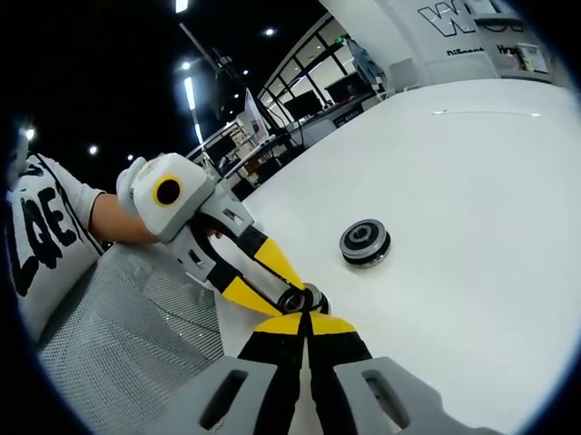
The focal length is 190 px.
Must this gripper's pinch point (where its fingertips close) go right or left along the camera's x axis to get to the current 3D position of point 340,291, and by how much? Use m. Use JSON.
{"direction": "right", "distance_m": 0.029}

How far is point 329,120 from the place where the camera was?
1.886 m

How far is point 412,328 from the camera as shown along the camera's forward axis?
0.090 meters

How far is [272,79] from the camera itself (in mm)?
3768

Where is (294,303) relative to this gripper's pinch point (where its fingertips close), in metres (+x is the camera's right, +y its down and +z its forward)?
(-0.008, 0.000, 0.014)

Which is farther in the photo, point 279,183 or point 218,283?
point 279,183

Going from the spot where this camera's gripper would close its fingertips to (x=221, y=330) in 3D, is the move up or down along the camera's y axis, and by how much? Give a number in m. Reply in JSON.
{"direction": "down", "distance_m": 0.063}

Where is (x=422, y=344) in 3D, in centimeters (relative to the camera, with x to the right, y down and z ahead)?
(7.1, 7.1, 7.8)

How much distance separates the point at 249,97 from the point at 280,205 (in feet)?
2.046

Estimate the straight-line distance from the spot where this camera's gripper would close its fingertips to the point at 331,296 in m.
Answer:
0.032

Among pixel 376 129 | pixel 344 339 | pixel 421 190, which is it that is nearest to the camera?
pixel 344 339

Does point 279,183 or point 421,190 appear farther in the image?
point 279,183

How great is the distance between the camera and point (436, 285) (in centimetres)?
10.0

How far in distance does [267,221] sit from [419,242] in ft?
0.900

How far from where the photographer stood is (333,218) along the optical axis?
9.35 inches

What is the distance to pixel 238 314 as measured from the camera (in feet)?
0.639

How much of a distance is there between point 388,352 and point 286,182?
464mm

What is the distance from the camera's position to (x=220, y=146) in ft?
10.653

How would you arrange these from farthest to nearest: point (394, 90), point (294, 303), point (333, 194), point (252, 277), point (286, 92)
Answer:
1. point (286, 92)
2. point (394, 90)
3. point (333, 194)
4. point (252, 277)
5. point (294, 303)

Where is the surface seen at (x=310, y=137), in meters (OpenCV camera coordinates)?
(0.124, -1.087, 2.264)

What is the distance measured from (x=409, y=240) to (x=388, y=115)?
552mm

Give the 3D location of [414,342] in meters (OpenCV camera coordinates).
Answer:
(0.067, 0.070, 0.082)

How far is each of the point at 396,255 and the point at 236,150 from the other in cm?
391.1

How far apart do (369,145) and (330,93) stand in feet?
10.500

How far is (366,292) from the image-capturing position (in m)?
0.133

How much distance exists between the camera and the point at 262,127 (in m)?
0.723

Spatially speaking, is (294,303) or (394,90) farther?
(394,90)
